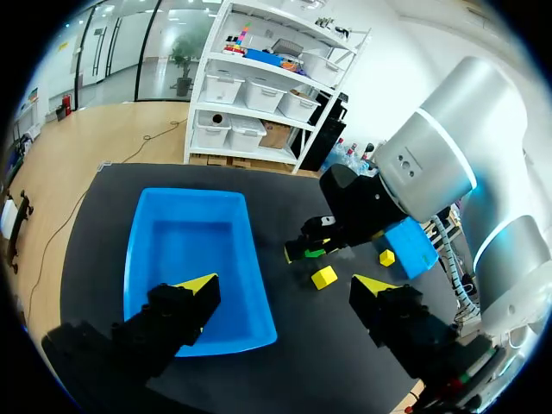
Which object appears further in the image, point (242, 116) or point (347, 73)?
point (242, 116)

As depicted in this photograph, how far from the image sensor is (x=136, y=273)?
16.5cm

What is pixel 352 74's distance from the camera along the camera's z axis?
1.551 m

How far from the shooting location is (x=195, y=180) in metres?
0.362

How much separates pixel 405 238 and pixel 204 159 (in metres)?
1.565

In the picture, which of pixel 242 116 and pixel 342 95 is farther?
pixel 342 95

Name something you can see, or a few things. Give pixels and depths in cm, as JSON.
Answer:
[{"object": "blue plastic bin", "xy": [185, 237], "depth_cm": 27.2}]

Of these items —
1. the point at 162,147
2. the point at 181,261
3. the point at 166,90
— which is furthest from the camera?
the point at 166,90

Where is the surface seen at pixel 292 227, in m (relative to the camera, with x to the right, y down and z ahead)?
(0.018, 0.035, 0.390)

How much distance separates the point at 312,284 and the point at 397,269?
0.991ft

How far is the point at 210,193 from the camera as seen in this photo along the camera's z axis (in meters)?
0.267

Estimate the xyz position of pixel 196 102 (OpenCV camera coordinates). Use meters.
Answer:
(-0.646, -0.796, 1.042)

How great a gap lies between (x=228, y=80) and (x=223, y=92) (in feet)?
0.352

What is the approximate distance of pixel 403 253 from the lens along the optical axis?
45.1cm

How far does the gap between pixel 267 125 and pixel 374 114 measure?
5.101 feet

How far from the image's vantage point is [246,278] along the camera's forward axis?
24.2cm

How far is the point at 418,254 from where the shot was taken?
1.326 ft

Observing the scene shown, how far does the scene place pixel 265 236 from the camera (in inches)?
13.58
